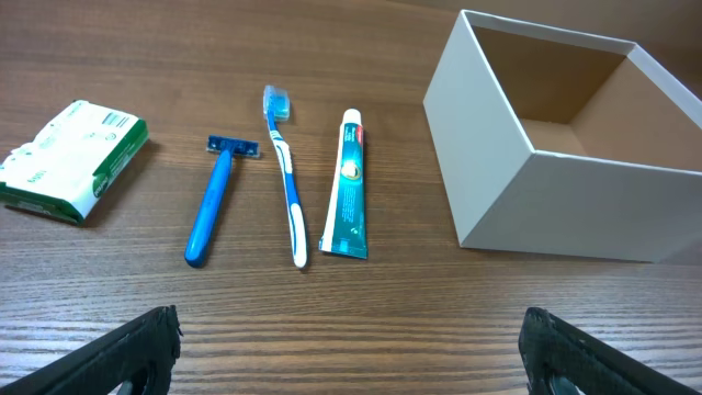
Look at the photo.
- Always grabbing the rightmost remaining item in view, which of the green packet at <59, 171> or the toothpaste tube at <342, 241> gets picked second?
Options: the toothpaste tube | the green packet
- the green packet
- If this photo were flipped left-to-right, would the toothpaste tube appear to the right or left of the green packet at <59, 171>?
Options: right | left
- left
